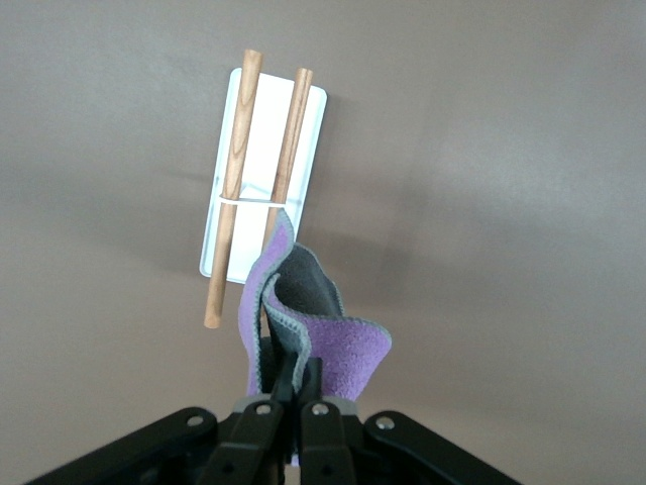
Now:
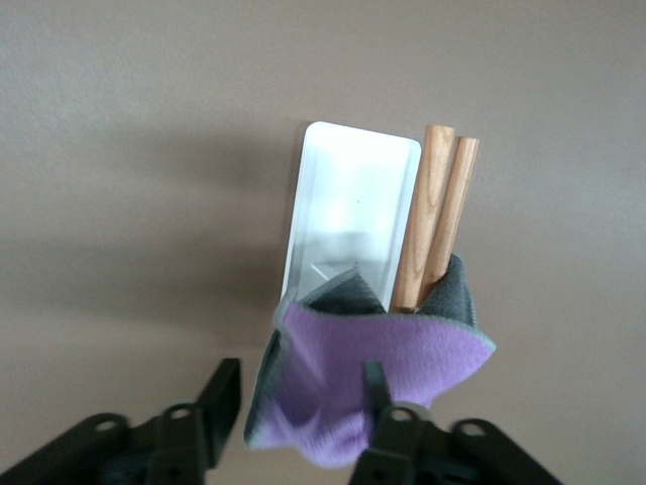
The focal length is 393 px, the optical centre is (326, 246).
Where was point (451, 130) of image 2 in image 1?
[253, 53]
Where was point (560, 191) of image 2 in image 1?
[479, 150]
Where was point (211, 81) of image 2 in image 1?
[159, 36]
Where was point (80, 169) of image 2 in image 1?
[73, 91]
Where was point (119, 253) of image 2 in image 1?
[95, 151]
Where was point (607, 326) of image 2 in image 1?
[547, 299]
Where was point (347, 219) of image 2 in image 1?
[260, 148]
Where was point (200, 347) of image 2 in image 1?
[146, 230]
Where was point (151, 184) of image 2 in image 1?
[117, 105]
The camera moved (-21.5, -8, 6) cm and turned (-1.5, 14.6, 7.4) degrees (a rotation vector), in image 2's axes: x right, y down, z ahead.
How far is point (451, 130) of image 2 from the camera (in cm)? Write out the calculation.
In image 1: (253, 53)
Lens distortion: small
Corrected for the turn = (253, 53) rotated by (1.5, -14.6, -7.4) degrees = (111, 40)
Shift in x = 111 - 451 = -340 px
Pixels from centre = 111 - 326 = -215 px
Depth = (focal length * move right - pixels from centre * move ahead) / shift = (393 * (-21.5) - (-215) * 6) / (-340) = (-8449.5 - (-1290)) / (-340) = -7159.5 / (-340) = 21.1 cm
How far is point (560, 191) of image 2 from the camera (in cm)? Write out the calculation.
In image 1: (479, 150)
Lens distortion: small
Corrected for the turn = (479, 150) rotated by (1.5, -14.6, -7.4) degrees = (360, 133)
Shift in x = 360 - 560 = -200 px
Pixels from centre = 360 - 326 = 34 px
Depth = (focal length * move right - pixels from centre * move ahead) / shift = (393 * (-21.5) - 34 * 6) / (-200) = (-8449.5 - 204) / (-200) = -8653.5 / (-200) = 43.3 cm
